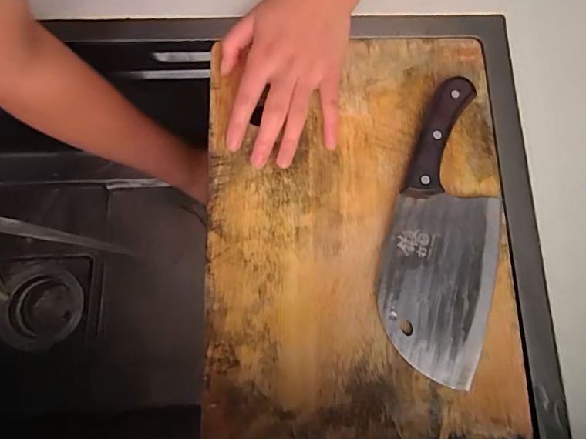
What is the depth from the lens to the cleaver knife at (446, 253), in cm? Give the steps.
Opposite edges: (471, 82), (414, 370)
Actual size parallel to the image plane ≈ 23.6 cm
Size in the image = sqrt((471 - 414)^2 + (370 - 82)^2) = 294 px
Focal length ≈ 440 px
Distance = focal length * actual size / size in the image = 440 * 23.6 / 294 = 35.3 cm
